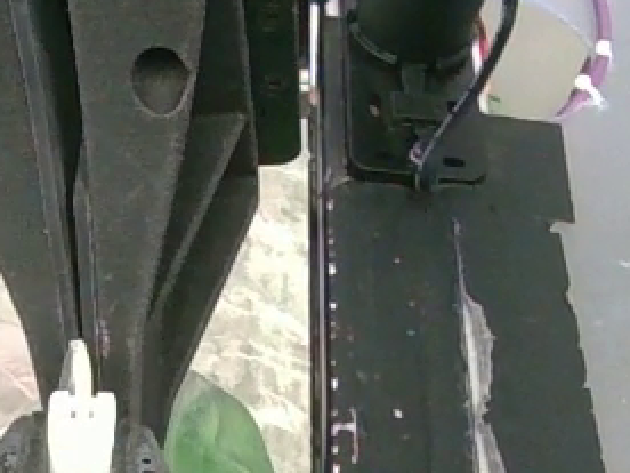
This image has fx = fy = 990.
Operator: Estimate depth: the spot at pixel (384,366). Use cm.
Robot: 44.9cm.
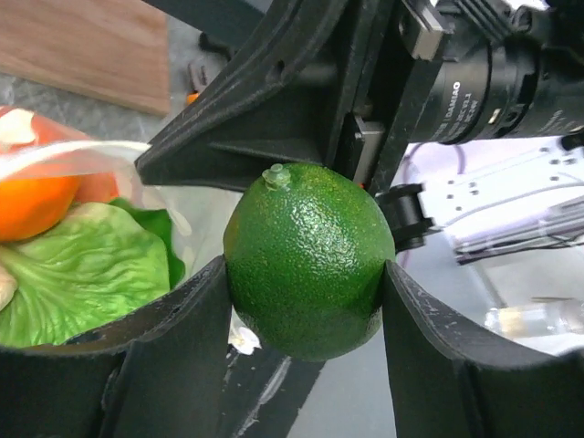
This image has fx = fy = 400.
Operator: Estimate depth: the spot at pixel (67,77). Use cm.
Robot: 39.9cm.
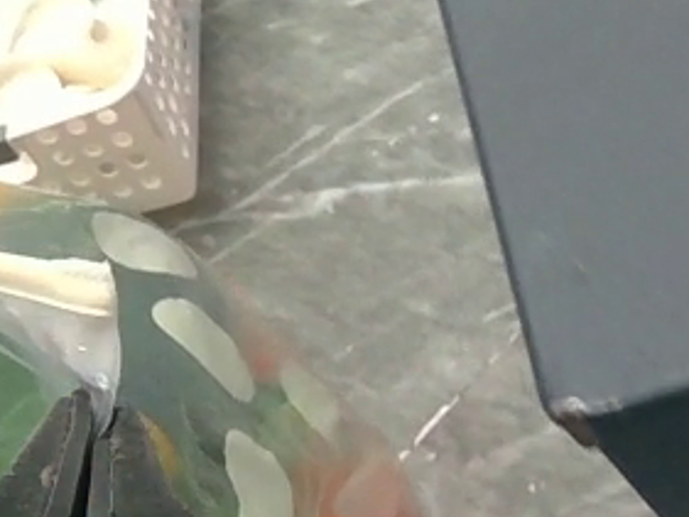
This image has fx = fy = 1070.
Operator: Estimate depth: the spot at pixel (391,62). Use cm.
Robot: 52.4cm.
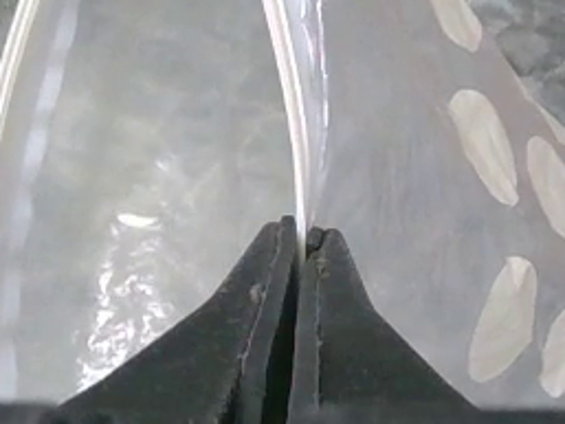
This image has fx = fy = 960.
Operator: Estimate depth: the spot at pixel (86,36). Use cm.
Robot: 19.1cm.
